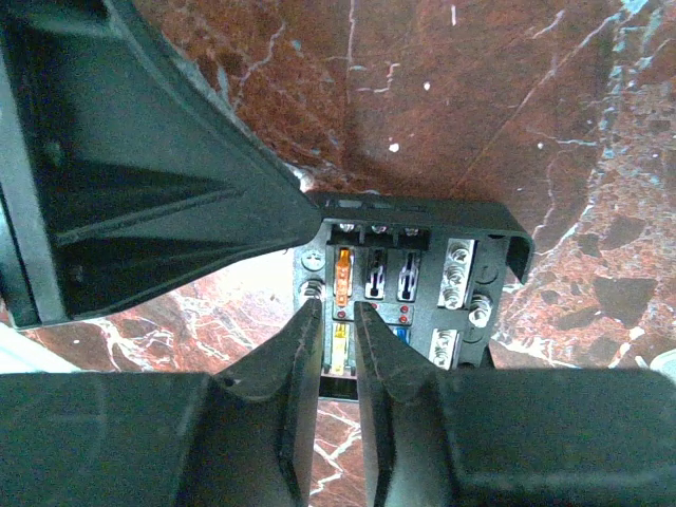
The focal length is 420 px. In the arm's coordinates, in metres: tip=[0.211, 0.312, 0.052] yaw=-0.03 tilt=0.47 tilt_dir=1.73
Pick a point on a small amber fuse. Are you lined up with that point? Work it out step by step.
Small amber fuse: at (343, 266)
Going straight down, the gripper lands at: (329, 288)
Error right in the image ≈ 0.006 m
Error up in the image ≈ 0.011 m
Image right, in the arm's axes = (cos(yaw), sin(yaw)) = (cos(-0.03), sin(-0.03)) = (1.000, -0.030)
Image up, in the arm's axes = (-sin(yaw), cos(yaw)) = (0.030, 1.000)
Move = error right · image right + error up · image up = 0.006 · (1.000, -0.030) + 0.011 · (0.030, 1.000) = (0.006, 0.011) m
Goal = tip + move = (0.211, 0.312) + (0.006, 0.011) = (0.217, 0.323) m
Distance to move = √(0.006² + 0.011²) = 0.013 m
Lined up (within 0.02 m)? 0.013 < 0.02, so yes
